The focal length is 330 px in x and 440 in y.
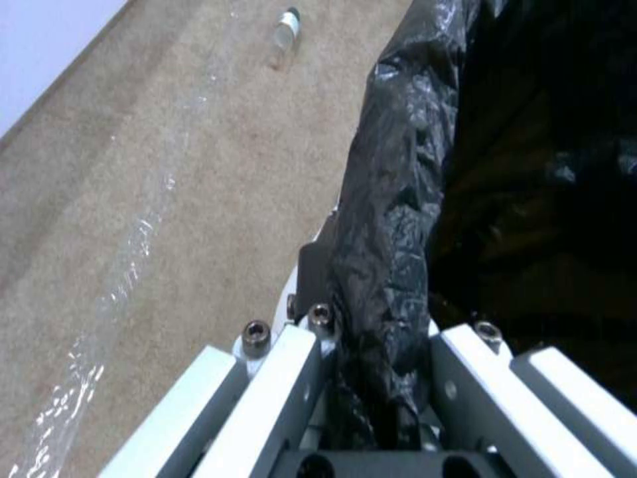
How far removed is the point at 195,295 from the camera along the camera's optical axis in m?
0.502

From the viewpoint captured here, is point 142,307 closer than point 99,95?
Yes

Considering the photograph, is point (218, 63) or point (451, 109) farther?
point (218, 63)

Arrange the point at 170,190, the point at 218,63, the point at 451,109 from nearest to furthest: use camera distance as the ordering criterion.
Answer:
the point at 451,109 < the point at 170,190 < the point at 218,63

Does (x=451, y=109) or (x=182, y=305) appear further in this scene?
(x=182, y=305)

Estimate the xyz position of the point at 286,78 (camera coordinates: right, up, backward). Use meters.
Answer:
(-0.077, 0.294, -0.788)

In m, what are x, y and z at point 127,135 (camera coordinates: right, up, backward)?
(-0.359, 0.145, -0.605)

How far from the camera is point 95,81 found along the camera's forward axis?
64.3 centimetres

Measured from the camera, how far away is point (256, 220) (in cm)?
58.7

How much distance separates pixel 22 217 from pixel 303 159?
475mm

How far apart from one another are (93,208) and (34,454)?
275 millimetres

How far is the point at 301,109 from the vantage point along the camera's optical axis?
2.458 feet

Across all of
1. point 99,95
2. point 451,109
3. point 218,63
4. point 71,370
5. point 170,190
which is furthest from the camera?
point 218,63

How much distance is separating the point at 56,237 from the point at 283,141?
16.29 inches

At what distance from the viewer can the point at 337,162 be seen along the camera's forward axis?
0.698 metres

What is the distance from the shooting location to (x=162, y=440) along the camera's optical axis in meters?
0.064

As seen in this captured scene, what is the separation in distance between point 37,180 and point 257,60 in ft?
1.581

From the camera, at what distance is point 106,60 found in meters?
0.675

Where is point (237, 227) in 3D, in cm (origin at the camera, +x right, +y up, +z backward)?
(-14.2, 1.5, -57.2)

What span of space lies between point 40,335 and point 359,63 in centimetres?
81.0

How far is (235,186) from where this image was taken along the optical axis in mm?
611

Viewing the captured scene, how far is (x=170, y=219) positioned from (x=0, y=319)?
0.769ft

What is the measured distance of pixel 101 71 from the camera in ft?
2.163
